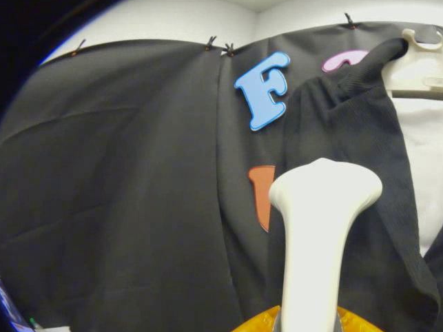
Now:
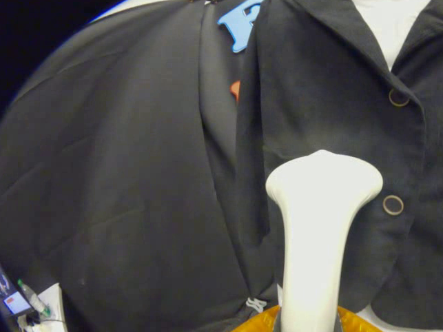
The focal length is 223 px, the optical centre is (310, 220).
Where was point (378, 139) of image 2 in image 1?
[402, 316]
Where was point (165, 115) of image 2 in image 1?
[182, 196]
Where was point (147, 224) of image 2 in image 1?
[162, 301]
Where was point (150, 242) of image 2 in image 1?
[164, 317]
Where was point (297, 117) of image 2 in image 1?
hidden
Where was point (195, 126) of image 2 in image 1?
[212, 210]
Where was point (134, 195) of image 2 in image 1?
[150, 273]
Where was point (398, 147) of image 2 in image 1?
[417, 323]
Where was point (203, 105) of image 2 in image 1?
[221, 188]
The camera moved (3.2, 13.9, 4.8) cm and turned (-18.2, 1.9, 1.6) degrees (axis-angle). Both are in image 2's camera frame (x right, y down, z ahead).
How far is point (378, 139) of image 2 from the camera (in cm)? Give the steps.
Match in image 1: (402, 316)
Lens distortion: too large to triangulate
Depth by eye: about 19.6 cm
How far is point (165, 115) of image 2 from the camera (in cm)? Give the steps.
Match in image 1: (182, 196)
Lens distortion: too large to triangulate
Depth by eye: about 59.2 cm
